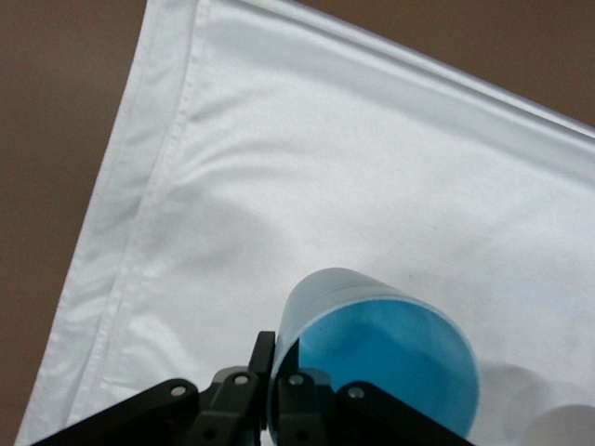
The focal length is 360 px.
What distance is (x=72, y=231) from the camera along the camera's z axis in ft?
1.033

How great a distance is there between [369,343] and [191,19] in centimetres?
27.7

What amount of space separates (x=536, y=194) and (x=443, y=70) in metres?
0.135

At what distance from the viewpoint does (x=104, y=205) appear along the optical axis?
1.019 feet

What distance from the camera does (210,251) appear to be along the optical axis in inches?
12.49

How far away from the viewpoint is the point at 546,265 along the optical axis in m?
0.322

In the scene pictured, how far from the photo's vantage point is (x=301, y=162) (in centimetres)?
30.5

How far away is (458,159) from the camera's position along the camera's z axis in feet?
1.002

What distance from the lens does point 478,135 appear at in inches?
11.90

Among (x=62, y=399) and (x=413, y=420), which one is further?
(x=62, y=399)

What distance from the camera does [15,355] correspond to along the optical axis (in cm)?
33.3

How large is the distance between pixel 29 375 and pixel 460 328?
0.405m

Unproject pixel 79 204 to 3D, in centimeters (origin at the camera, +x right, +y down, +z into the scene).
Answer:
(-19.2, -1.9, 31.1)

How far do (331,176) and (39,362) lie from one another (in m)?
0.321

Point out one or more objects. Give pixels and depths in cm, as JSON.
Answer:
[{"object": "cloth", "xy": [325, 186], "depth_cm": 30.9}, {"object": "cup", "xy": [381, 357], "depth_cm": 19.4}]

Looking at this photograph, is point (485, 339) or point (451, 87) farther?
point (485, 339)

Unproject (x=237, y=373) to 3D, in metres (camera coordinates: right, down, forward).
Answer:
(-0.022, 0.050, 0.123)

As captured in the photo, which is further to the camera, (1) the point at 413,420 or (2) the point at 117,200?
(2) the point at 117,200
